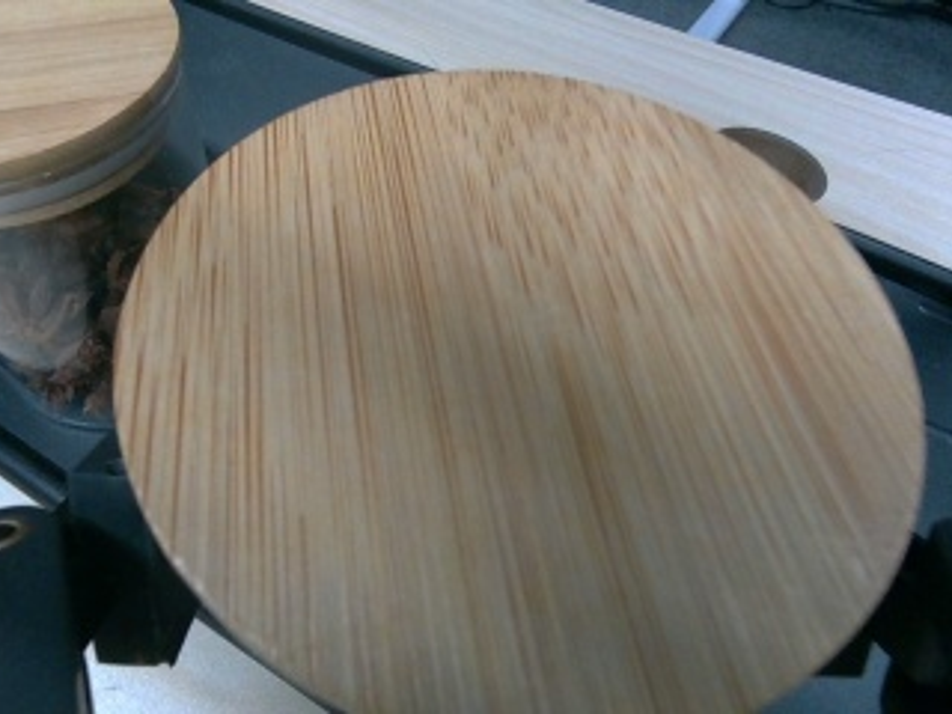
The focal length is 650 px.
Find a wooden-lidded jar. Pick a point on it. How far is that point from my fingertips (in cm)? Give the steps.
Where the fingertips would meet: pixel (442, 394), depth ≈ 11.2 cm
Wooden-lidded jar: pixel (522, 394), depth ≈ 6.8 cm
Ahead = object depth − fingertip depth = 6.8 − 11.2 = -4.4 cm
Right of the fingertips ≈ 0.5 cm
Down from the fingertips ≈ -0.3 cm
Total distance = √(ahead² + right² + down²) = √((-4.4)² + 0.5² + (-0.3)²) = 4.4 cm
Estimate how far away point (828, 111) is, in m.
0.287
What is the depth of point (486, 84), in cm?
9.3
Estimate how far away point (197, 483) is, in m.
0.063
